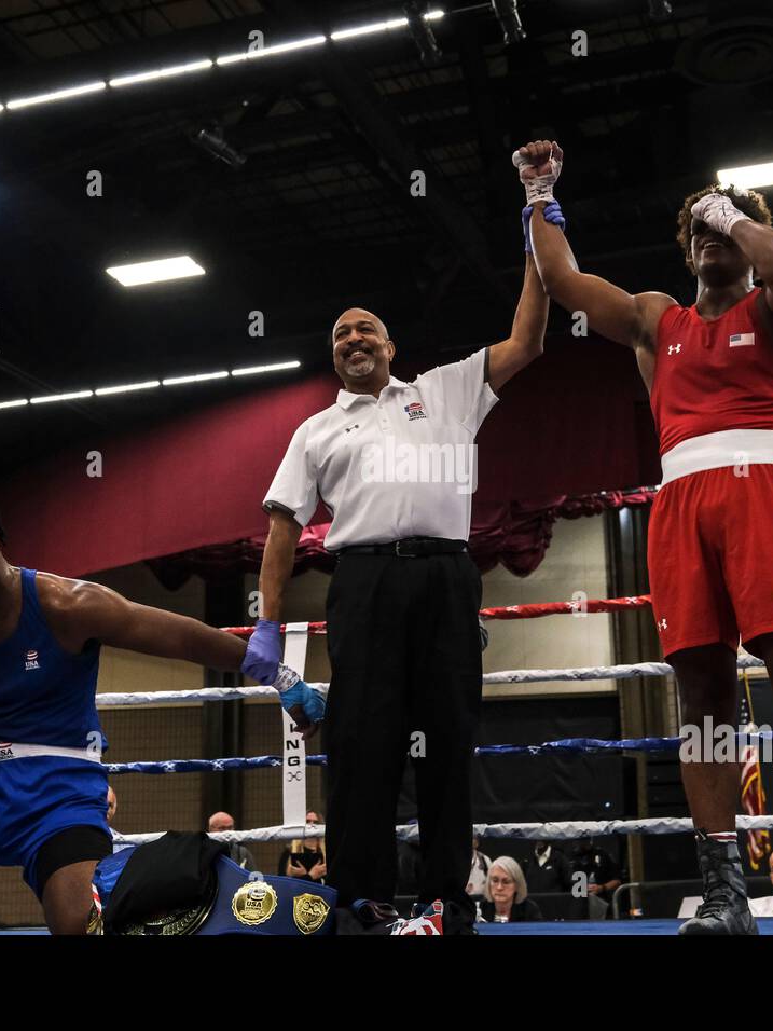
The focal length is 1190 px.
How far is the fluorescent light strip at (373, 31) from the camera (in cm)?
488.7
